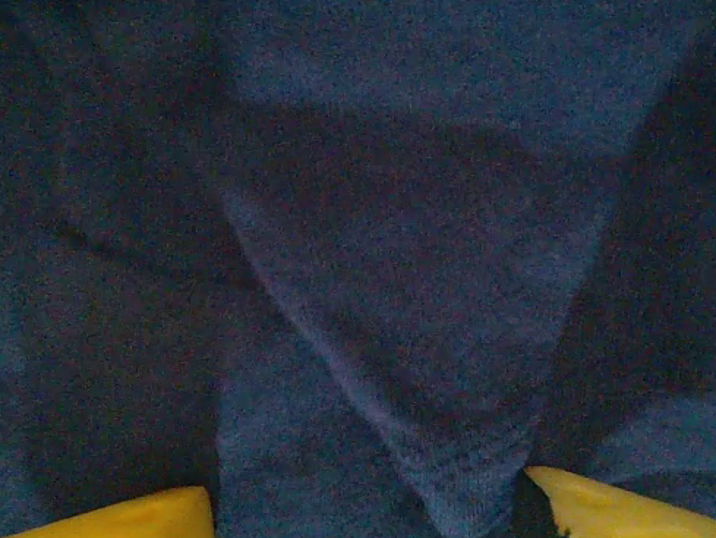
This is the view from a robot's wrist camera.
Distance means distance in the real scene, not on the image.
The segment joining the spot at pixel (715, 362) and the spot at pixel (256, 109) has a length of 3 inches.
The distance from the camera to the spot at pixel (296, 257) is 3 inches.
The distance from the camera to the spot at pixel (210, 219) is 3 inches.
